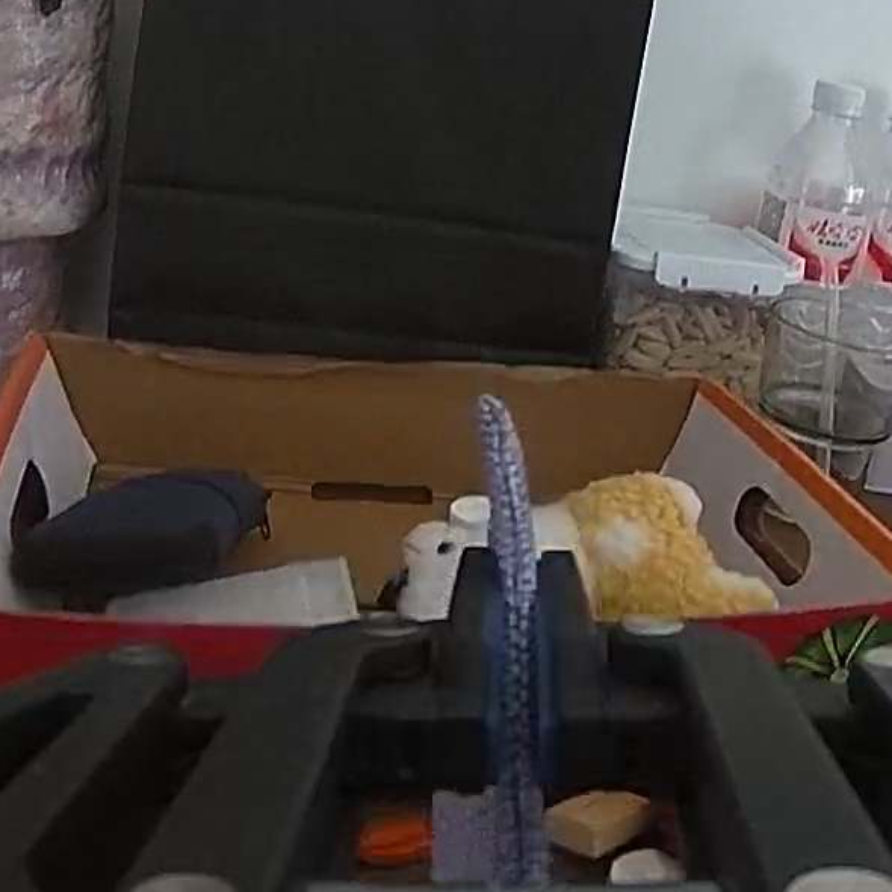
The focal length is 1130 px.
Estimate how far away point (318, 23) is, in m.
0.537
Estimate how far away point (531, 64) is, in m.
0.555
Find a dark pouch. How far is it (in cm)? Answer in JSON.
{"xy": [147, 528], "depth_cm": 35.4}
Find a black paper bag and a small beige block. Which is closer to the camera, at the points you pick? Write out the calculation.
Black paper bag: at (384, 86), depth: about 55.0 cm
Small beige block: at (594, 824), depth: about 31.9 cm
Depths: 31.9 < 55.0
Answer: small beige block
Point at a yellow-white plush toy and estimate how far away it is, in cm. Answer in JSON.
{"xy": [661, 534], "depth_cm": 39.8}
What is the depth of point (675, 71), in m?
0.688
